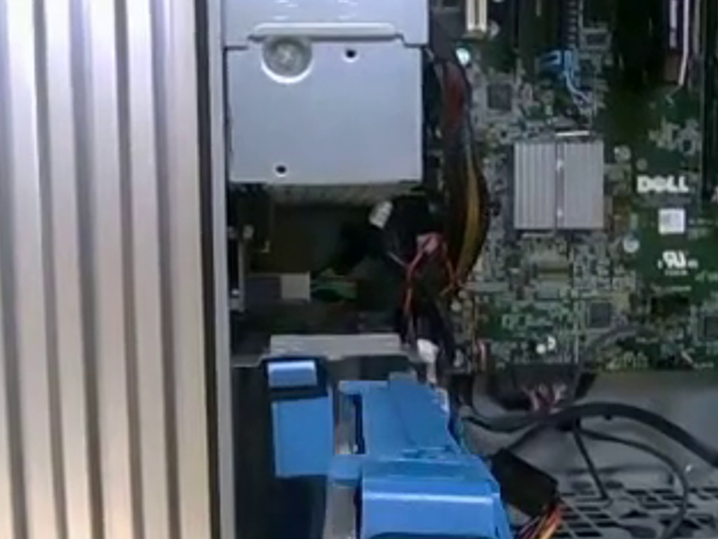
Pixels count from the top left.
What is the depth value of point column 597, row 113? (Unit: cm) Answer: 45.0
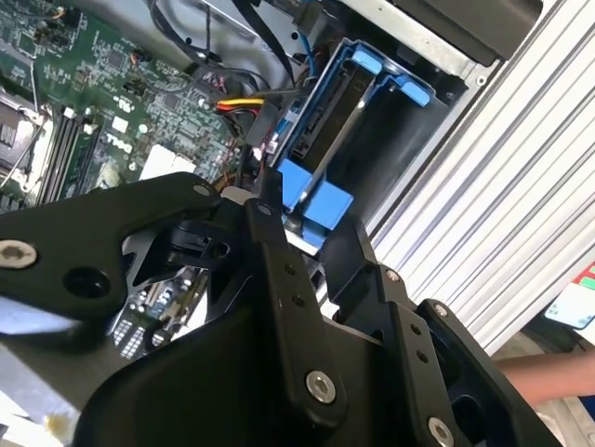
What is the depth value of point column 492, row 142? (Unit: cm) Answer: 36.3
